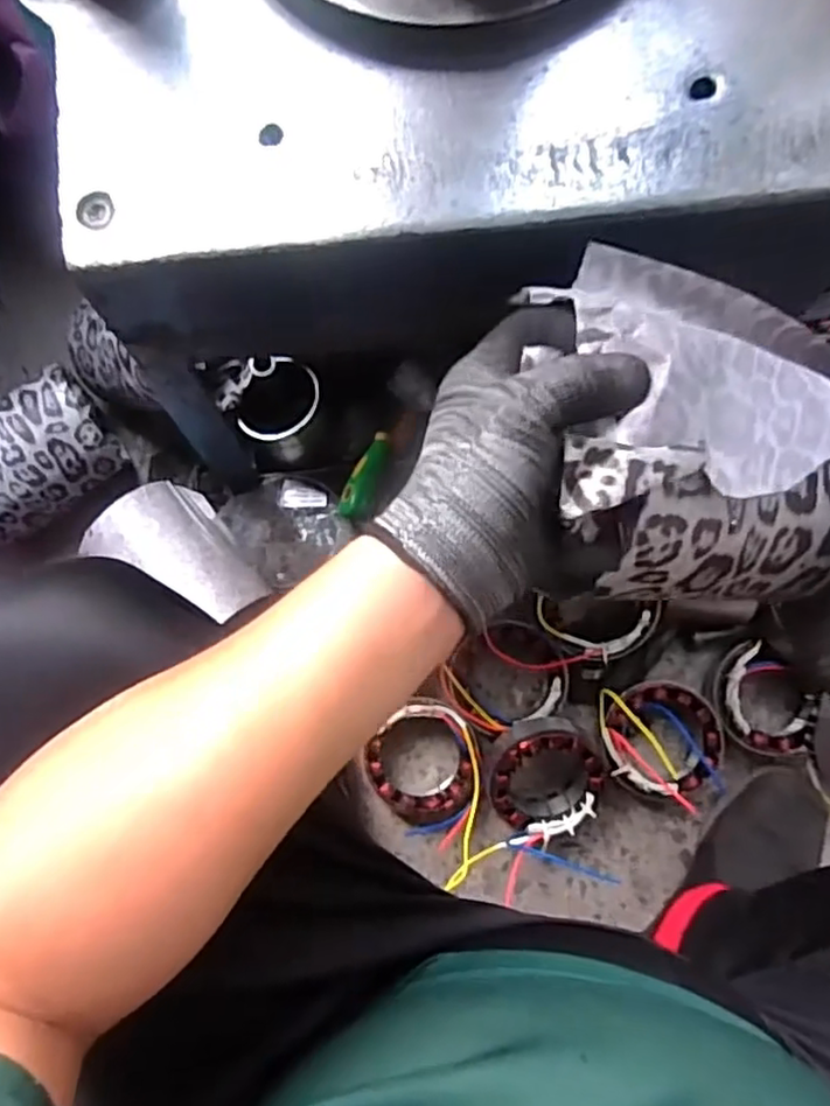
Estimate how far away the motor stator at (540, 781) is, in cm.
75.1
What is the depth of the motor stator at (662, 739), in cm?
75.9
